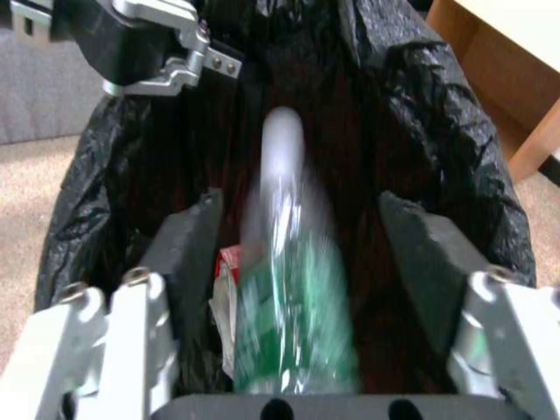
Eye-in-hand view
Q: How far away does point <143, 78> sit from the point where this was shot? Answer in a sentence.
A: Point <143, 78> sits 16.6cm from the camera.
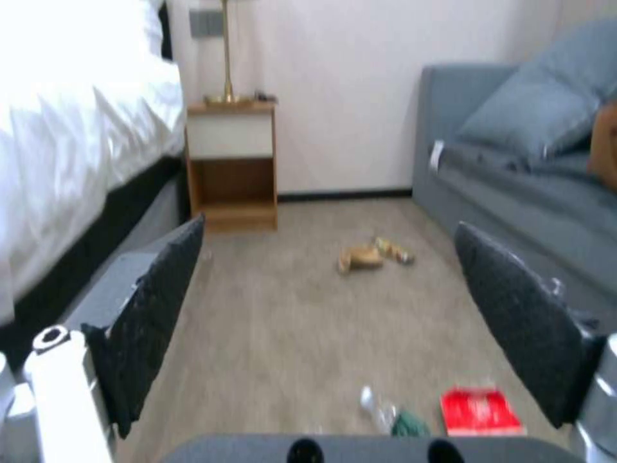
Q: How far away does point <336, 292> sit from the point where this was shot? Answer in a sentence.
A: Point <336, 292> sits 111.4cm from the camera.
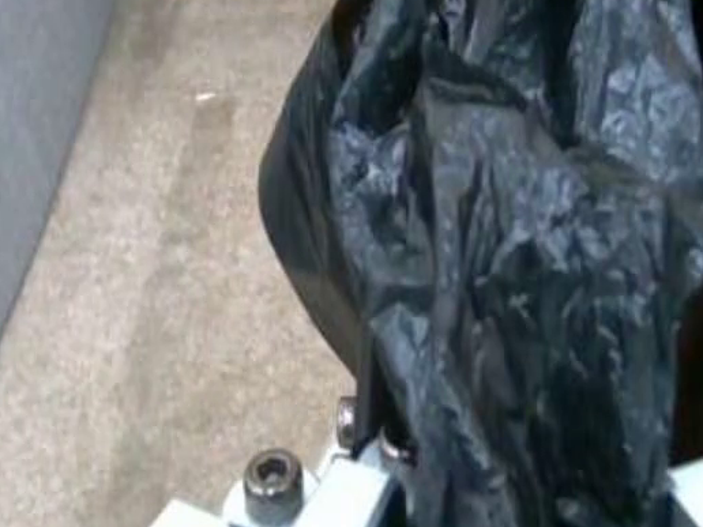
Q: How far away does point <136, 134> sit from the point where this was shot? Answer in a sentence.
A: Point <136, 134> sits 79.1cm from the camera.
